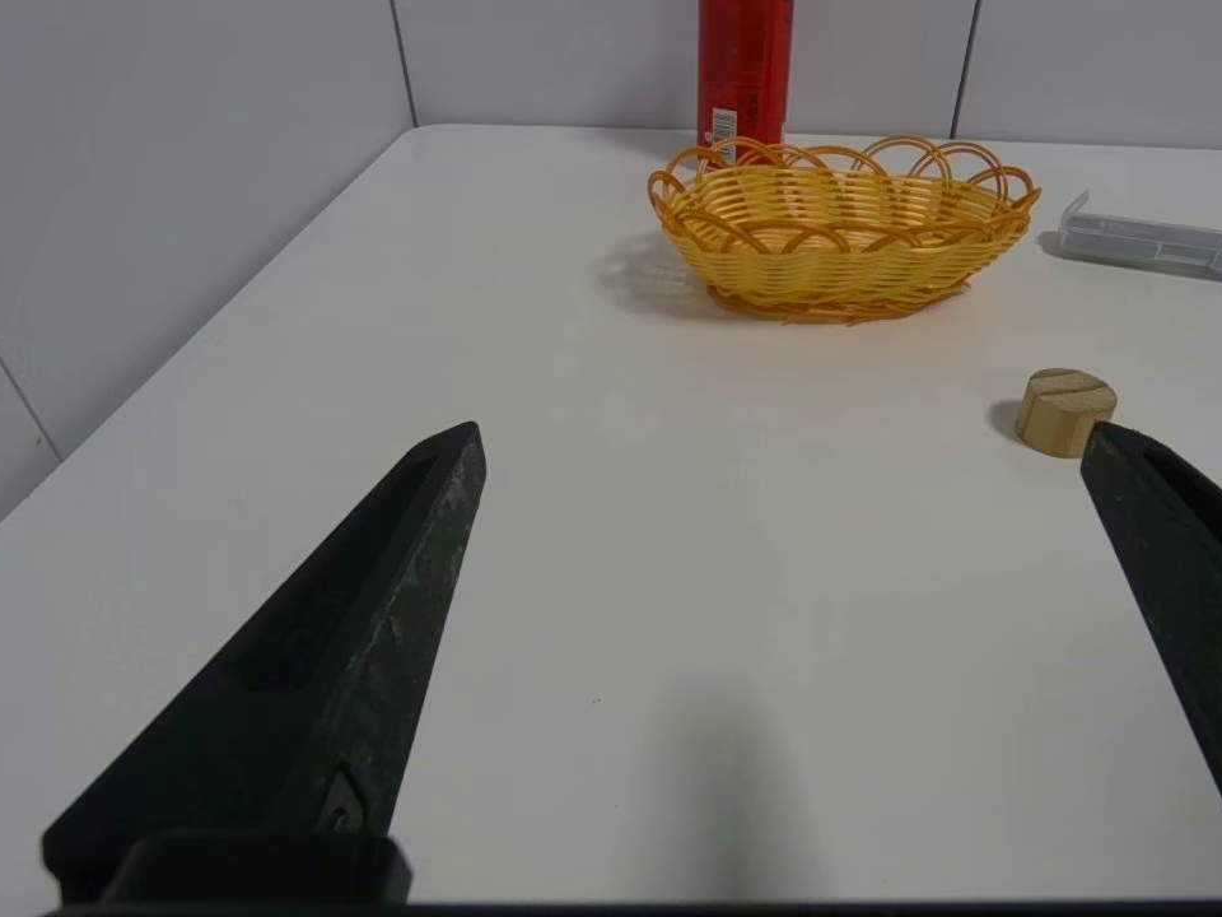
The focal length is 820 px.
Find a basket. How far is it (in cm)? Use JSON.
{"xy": [877, 259], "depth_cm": 35.2}
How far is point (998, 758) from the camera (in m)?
0.208
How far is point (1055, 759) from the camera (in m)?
0.208
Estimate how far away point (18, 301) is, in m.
0.283
